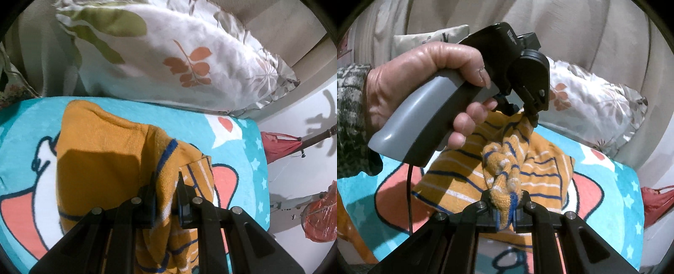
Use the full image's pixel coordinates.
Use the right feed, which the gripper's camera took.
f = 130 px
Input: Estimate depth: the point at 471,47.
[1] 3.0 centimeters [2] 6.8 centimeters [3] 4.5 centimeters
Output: 2
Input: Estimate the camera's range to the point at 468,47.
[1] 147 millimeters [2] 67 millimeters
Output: 2
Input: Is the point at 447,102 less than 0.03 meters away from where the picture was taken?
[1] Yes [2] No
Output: 2
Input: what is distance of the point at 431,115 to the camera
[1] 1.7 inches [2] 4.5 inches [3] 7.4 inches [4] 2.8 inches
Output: 4
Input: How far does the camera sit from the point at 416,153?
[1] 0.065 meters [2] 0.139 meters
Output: 1
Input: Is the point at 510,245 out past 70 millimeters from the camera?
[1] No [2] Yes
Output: 2
